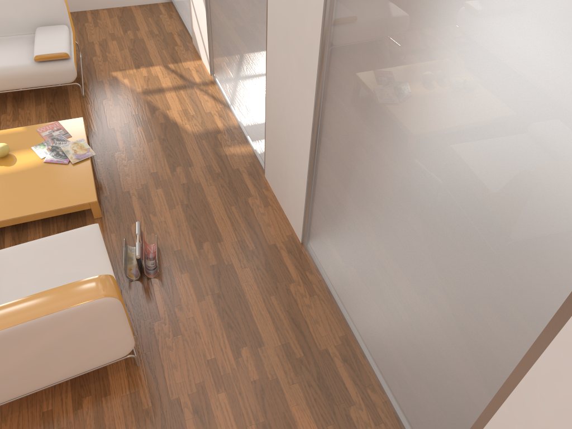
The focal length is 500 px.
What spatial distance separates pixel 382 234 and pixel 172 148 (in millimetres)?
2231

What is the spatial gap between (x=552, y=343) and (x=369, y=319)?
1.21 m

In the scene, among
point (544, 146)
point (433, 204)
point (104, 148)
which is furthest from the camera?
point (104, 148)

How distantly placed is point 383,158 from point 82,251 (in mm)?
1644

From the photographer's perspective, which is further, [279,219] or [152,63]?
[152,63]

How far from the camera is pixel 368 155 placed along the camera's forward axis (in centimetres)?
209

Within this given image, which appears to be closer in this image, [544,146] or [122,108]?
[544,146]

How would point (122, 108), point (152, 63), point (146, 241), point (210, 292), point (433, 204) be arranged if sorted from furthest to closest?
1. point (152, 63)
2. point (122, 108)
3. point (146, 241)
4. point (210, 292)
5. point (433, 204)

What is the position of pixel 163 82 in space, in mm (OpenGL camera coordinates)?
(-1121, 1203, -4531)

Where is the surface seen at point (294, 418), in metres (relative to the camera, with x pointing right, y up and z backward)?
(0.04, -0.98, -2.38)

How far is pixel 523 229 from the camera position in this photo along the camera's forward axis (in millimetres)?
1347

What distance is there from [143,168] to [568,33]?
3068mm

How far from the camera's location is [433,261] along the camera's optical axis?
1.81m

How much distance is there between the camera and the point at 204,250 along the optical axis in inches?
123

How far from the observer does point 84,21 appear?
17.6 feet

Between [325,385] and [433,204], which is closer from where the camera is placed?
[433,204]

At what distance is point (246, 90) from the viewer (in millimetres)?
3680

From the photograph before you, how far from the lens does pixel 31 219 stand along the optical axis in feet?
10.1

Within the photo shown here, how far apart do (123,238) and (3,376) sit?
3.95 feet

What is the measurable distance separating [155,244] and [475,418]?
207cm

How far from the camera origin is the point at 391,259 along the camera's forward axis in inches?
83.2

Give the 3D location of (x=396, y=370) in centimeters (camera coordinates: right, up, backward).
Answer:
(52, -73, -231)

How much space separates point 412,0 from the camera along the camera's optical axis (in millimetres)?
1576
